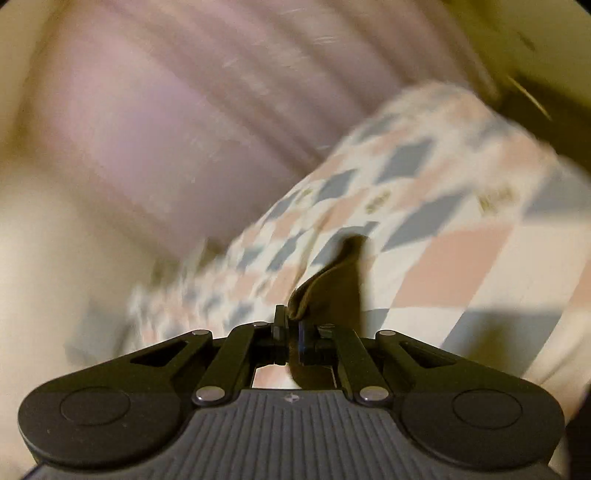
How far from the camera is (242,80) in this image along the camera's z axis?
50.69 inches

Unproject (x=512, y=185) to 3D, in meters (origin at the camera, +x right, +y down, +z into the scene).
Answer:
(0.338, -0.105, 0.328)

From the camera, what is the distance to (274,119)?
1435 mm

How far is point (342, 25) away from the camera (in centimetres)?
102.7

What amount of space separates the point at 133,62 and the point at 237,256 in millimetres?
1387

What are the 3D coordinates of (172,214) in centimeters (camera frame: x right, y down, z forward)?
(-92.2, -28.6, 192.1)

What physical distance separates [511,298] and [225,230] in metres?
1.928

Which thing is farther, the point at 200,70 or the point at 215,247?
the point at 215,247

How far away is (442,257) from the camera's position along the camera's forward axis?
14.28 inches

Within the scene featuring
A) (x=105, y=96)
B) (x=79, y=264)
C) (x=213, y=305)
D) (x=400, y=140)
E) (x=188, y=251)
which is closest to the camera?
(x=400, y=140)

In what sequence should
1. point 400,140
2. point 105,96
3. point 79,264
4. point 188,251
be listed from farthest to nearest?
point 188,251
point 79,264
point 105,96
point 400,140

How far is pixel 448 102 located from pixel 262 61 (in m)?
1.054

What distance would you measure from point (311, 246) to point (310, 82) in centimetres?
101.0

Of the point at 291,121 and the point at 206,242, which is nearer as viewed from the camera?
the point at 291,121

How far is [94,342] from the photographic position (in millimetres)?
1329

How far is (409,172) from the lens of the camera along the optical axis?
23.56 inches

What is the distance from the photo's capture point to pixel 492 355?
10.31 inches

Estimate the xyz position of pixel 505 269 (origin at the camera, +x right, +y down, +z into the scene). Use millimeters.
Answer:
(267, 21, 280)

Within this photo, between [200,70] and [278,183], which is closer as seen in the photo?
[200,70]

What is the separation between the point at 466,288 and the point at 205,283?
120.4 cm

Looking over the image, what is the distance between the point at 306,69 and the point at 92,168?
67.10 inches

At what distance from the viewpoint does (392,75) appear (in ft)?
3.837

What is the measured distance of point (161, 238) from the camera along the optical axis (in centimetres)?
208.0
